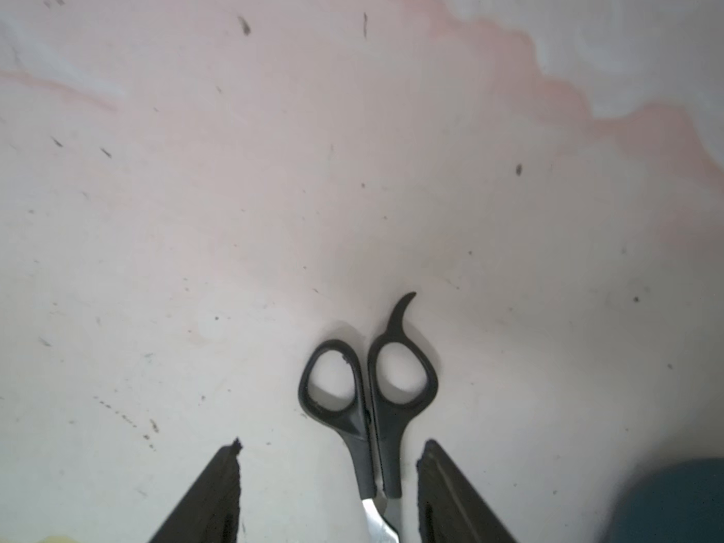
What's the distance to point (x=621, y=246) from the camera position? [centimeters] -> 14.2 cm
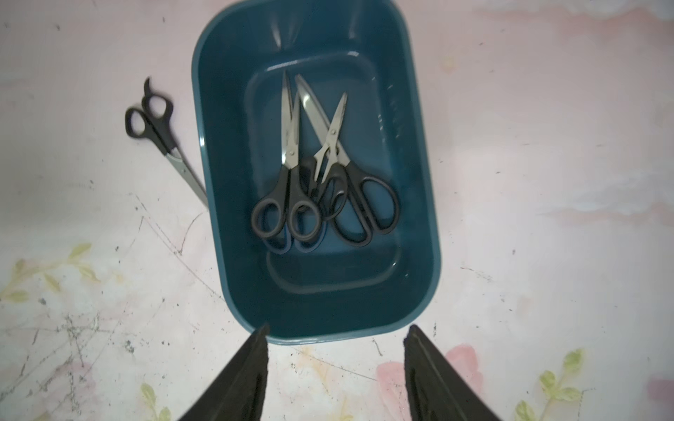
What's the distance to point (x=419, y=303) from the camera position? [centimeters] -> 17.0 cm
